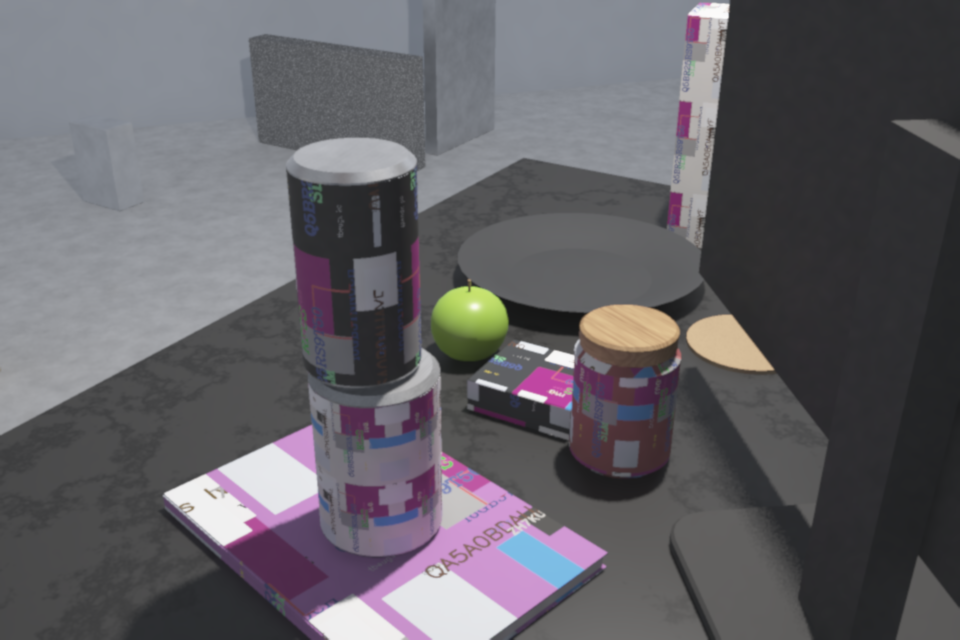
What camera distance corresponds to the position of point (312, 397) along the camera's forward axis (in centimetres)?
54.6

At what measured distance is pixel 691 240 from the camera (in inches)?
40.21

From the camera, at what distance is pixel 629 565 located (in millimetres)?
590

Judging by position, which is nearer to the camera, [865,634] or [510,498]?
[865,634]

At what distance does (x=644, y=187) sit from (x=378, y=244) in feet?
2.453

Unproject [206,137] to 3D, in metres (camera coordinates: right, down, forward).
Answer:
(-1.034, -0.690, 3.751)

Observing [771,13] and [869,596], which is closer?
[869,596]

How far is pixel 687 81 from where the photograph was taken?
954 mm

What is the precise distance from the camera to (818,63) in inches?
21.67

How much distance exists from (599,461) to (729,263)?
0.559 ft

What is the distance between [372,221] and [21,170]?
3.313 metres

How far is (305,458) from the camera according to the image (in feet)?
2.186

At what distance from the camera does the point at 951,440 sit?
0.442 meters

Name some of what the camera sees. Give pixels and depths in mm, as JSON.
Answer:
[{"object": "plate", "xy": [581, 261], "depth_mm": 981}, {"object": "book", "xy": [398, 597], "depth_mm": 548}]

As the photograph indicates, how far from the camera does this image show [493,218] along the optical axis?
1.095 meters

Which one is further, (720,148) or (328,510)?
(720,148)

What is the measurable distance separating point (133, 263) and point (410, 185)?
93.82 inches

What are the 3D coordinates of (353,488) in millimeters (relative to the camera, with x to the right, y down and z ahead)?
(-70, 94, 552)
